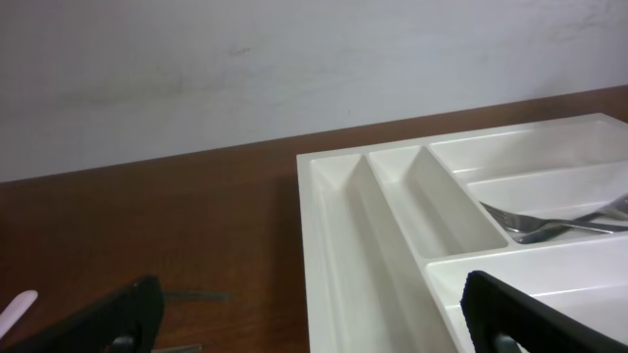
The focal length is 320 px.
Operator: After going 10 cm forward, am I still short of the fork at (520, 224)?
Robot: Yes.
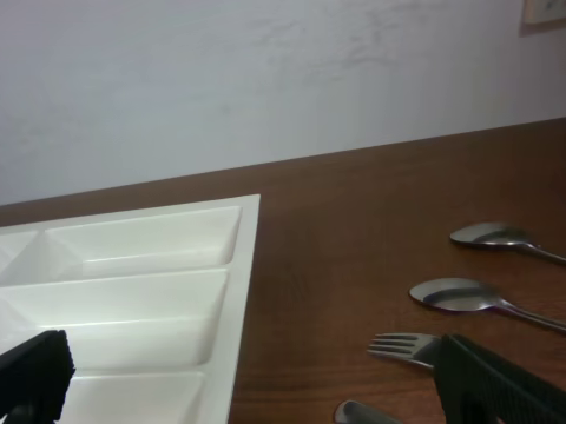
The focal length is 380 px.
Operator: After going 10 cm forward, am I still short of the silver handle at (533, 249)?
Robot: Yes.
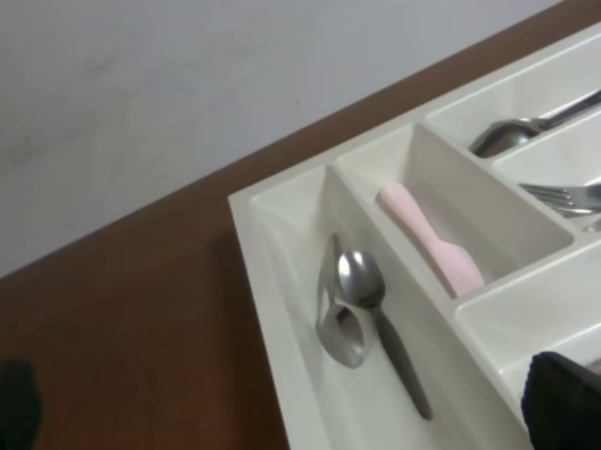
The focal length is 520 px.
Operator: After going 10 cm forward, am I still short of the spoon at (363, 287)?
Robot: Yes.
